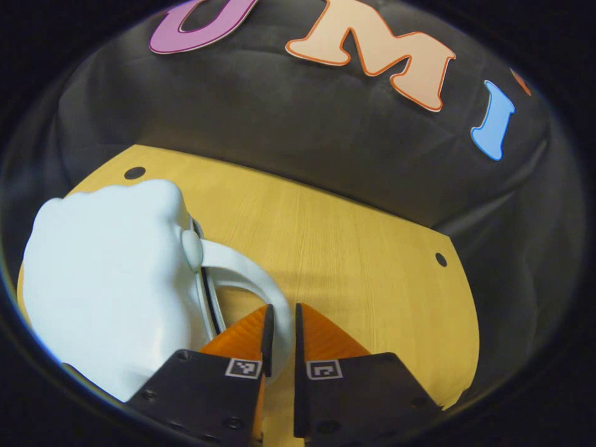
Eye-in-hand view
- point <444, 220> distance from viewpoint: 20.1 inches
- direct distance the wooden table at <364, 248>–point <368, 172>: 7.8 inches
- camera range to the wooden table at <364, 248>: 15.9 inches
- point <159, 120> distance to camera: 13.6 inches
- point <368, 172> farther than point <248, 224> by: 3.0 inches
- point <259, 301> to point <290, 302> dist: 1.9 inches
- point <319, 302> camera depth: 11.3 inches
- point <259, 301> distance from lens: 10.1 inches
